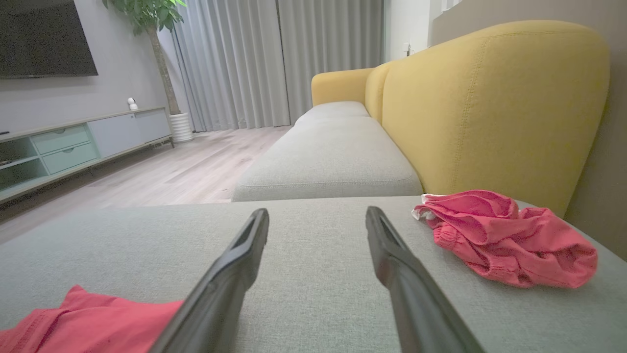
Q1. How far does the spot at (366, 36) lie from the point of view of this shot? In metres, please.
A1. Around 3.28 m.

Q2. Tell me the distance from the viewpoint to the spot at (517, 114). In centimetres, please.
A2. Around 47 cm.

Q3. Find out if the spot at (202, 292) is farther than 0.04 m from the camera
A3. Yes.

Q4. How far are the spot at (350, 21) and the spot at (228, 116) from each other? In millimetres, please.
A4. Around 2297 mm.

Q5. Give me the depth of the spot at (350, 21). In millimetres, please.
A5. Around 3221 mm.

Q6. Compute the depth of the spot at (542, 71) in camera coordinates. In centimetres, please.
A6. Around 44 cm.

